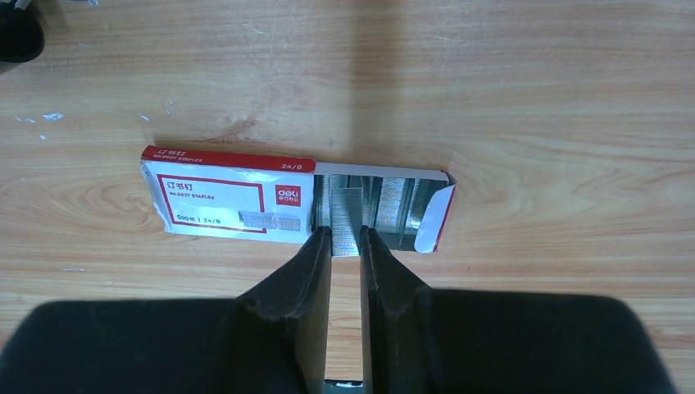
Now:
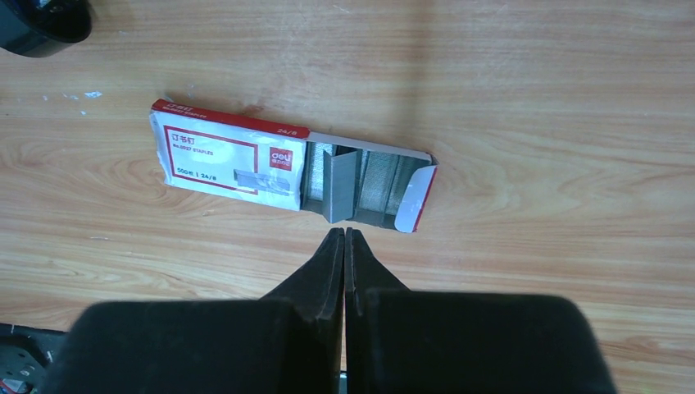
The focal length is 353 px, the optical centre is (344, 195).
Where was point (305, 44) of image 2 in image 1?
[300, 51]
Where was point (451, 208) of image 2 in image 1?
[462, 217]
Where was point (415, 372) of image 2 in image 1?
on the gripper
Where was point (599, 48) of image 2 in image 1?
[623, 45]
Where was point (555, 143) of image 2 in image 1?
[572, 145]
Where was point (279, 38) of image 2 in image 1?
[269, 45]
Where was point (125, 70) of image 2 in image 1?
[90, 87]
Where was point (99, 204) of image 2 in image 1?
[71, 235]
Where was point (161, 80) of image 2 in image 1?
[134, 97]
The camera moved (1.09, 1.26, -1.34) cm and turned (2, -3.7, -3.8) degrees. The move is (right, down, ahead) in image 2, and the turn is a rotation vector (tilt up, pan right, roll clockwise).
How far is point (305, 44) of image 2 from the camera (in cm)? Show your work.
In image 1: (300, 51)
Lens distortion: small
With the camera's turn undone = (300, 51) rotated by (-2, 3.7, 3.8) degrees = (332, 64)
Shift in x = 332 - 305 = 27 px
Pixels from centre = 332 - 344 = -12 px
Depth = (focal length * move right - pixels from centre * move ahead) / shift = (353 * 1.09 - (-12) * (-1.34)) / 27 = (384.77 - 16.08) / 27 = 368.69 / 27 = 13.7 cm
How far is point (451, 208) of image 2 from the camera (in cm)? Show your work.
In image 1: (462, 217)
Lens distortion: small
With the camera's turn undone = (462, 217) rotated by (-2, 3.7, 3.8) degrees = (486, 239)
Shift in x = 486 - 451 = 35 px
Pixels from centre = 486 - 344 = 142 px
Depth = (focal length * move right - pixels from centre * move ahead) / shift = (353 * 1.09 - 142 * (-1.34)) / 35 = (384.77 - (-190.28)) / 35 = 575.05 / 35 = 16.4 cm
